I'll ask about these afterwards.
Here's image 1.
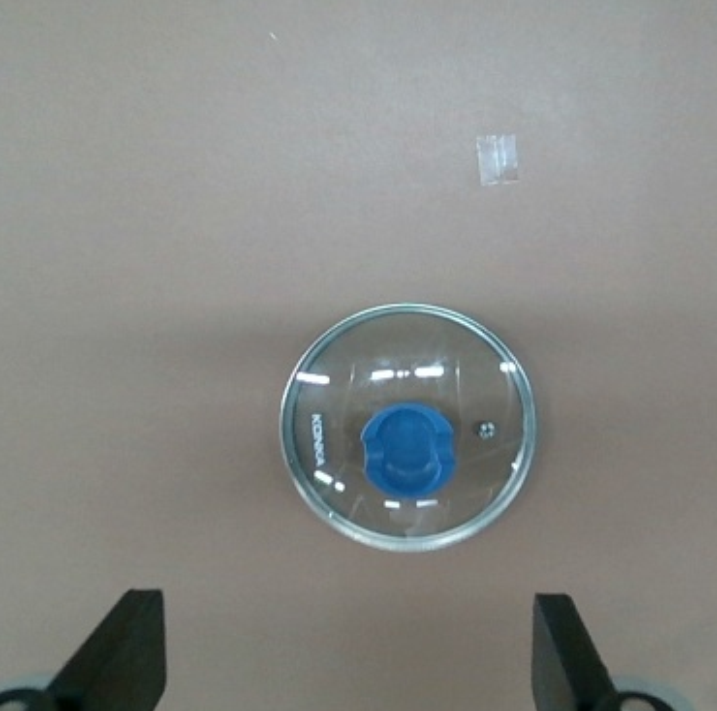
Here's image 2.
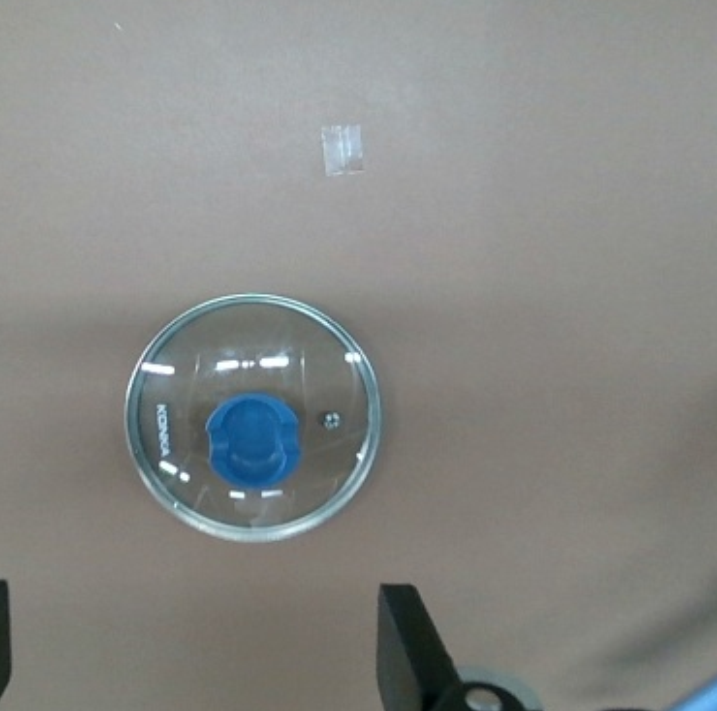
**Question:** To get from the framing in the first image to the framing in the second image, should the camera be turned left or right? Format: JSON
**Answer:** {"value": "right"}

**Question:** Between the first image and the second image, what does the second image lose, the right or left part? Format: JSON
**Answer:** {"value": "left"}

